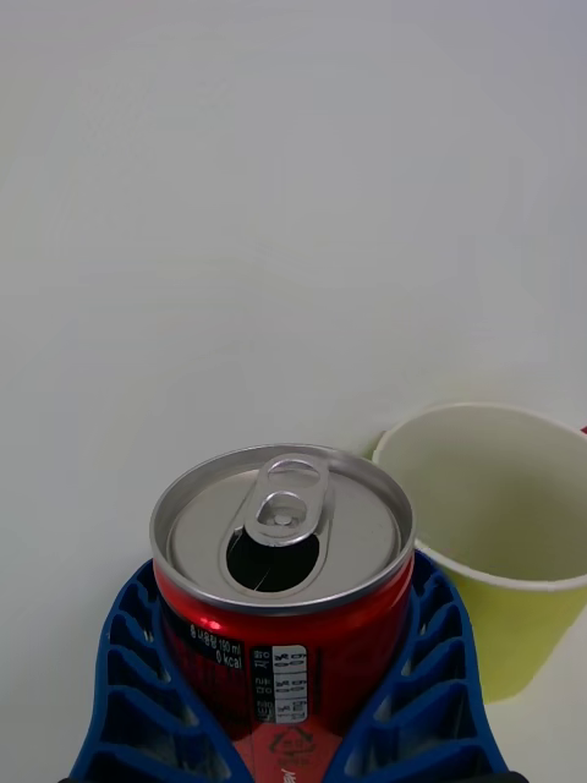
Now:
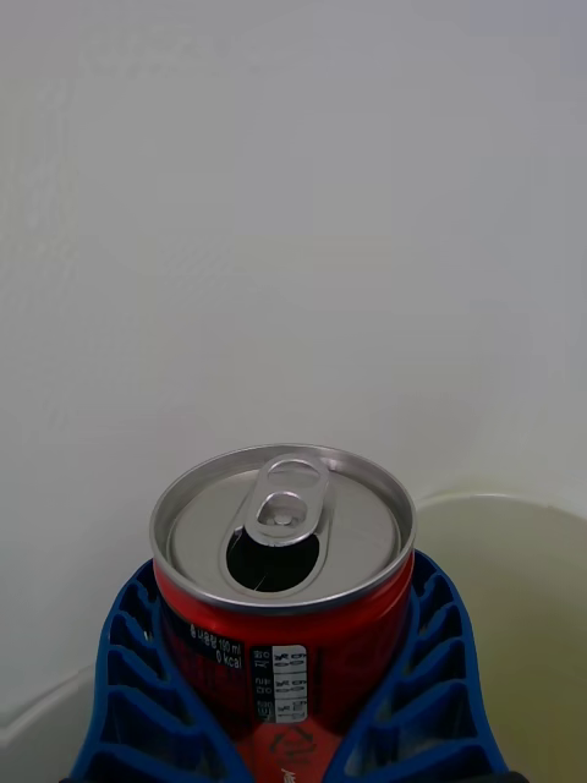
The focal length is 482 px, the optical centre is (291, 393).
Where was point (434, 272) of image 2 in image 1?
[408, 249]
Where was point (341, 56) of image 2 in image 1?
[333, 127]
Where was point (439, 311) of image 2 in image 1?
[414, 274]
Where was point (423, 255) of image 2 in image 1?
[399, 239]
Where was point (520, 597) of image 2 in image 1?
[494, 473]
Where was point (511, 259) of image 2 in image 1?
[465, 232]
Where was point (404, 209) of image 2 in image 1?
[382, 212]
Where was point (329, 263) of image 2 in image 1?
[336, 254]
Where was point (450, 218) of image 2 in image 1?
[415, 212]
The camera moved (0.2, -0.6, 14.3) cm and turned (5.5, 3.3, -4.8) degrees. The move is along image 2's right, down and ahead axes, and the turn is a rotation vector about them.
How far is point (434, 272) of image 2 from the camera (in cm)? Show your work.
In image 1: (408, 249)
Lens distortion: small
Corrected for the turn = (408, 249) rotated by (-5.5, -3.3, 4.8) degrees = (386, 308)
Disparity in x = 386 − 434 = -48 px
Pixels from centre = 386 − 291 = 95 px
Depth = (focal length × move right − pixels from centre × move ahead) / disparity = (482 × 0.2 − 95 × 14.3) / (-48) = (96.4 − 1358.5) / (-48) = -1262.1 / (-48) = 26.3 cm
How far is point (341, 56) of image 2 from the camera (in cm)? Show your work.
In image 1: (333, 127)
Lens distortion: small
Corrected for the turn = (333, 127) rotated by (-5.5, -3.3, 4.8) degrees = (323, 188)
Disparity in y = 188 − 56 = 132 px
Pixels from centre = 188 − 393 = -205 px
Depth = (focal length × move down − pixels from centre × move ahead) / disparity = (482 × (-0.6) − (-205) × 14.3) / 132 = (-289.2 − (-2931.5)) / 132 = 2642.3 / 132 = 20.0 cm
